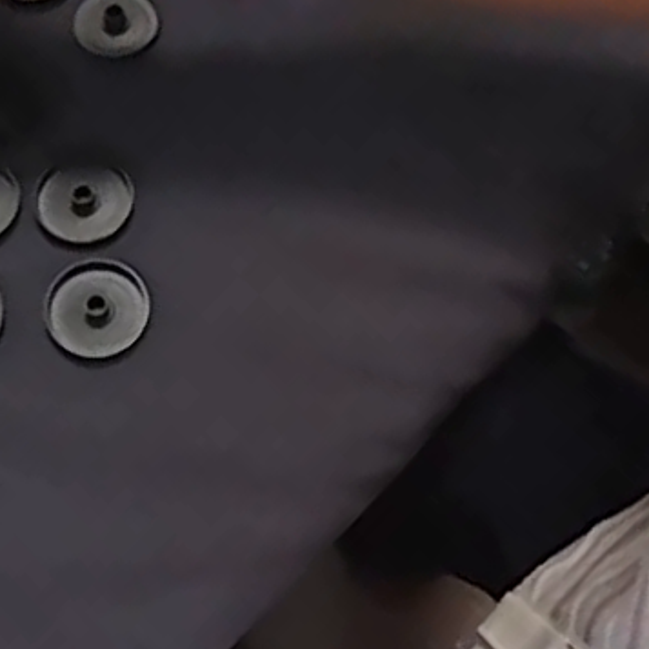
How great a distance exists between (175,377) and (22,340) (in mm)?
51

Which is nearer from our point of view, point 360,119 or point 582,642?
point 582,642

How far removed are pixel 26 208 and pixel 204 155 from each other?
6.4 cm

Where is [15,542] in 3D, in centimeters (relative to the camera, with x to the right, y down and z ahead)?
(-9.3, 6.6, 32.3)

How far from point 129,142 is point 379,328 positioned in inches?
4.23

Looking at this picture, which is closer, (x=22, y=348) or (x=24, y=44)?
(x=22, y=348)

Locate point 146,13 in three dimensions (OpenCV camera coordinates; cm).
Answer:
(-6.5, -11.4, 38.7)

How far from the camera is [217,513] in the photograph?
33.6 centimetres

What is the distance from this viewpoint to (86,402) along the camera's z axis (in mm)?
339

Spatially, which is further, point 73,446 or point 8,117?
point 8,117

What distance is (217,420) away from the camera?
0.347m

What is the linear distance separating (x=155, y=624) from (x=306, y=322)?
0.356ft

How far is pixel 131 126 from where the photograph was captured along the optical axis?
1.225 feet

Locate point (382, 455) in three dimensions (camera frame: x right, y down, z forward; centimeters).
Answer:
(1.8, 4.2, 35.5)

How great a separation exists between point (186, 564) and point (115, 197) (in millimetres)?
124

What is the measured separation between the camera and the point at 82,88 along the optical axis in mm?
377

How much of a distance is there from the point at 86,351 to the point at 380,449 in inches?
3.94

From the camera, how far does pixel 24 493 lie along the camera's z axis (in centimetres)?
32.9

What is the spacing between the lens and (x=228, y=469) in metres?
0.342

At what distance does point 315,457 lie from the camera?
350 millimetres

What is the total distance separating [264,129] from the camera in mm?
375
